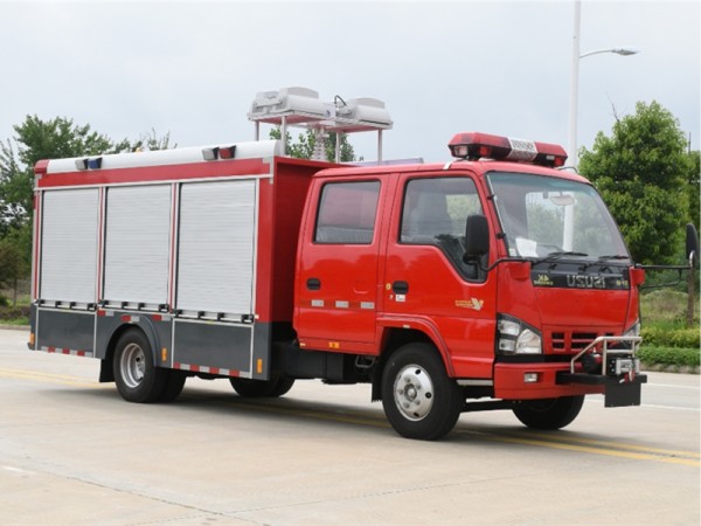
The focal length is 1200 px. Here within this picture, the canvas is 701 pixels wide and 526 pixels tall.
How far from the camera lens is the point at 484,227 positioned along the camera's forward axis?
10.5 meters

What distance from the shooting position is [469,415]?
46.0ft

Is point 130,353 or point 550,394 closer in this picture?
point 550,394

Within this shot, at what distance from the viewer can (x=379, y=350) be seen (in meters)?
11.7

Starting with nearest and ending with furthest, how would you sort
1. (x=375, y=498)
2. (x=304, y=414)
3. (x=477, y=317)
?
(x=375, y=498)
(x=477, y=317)
(x=304, y=414)

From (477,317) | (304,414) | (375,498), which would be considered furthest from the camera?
(304,414)

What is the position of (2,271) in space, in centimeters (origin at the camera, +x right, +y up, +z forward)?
(-1223, -31, 4228)

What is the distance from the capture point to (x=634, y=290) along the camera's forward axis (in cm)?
1162

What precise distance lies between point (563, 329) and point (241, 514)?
4309 millimetres

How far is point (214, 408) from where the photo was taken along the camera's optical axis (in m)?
14.2

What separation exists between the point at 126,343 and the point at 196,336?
1424 mm

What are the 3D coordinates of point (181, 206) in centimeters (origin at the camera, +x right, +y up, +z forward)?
(-194, 65, 1383)

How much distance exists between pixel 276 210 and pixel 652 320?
1789cm

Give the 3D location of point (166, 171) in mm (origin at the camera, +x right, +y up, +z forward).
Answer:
(-2155, 1074, 14070)

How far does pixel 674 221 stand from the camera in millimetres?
28094

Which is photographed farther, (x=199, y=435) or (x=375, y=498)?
(x=199, y=435)

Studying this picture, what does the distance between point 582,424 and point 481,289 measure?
10.6 feet

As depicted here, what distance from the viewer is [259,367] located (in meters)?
12.7

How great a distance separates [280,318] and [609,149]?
18.2 meters

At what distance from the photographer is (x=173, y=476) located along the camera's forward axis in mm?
9125

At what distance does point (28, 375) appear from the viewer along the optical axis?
18.0 m

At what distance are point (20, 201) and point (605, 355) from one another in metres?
40.1

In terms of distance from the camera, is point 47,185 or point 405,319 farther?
point 47,185
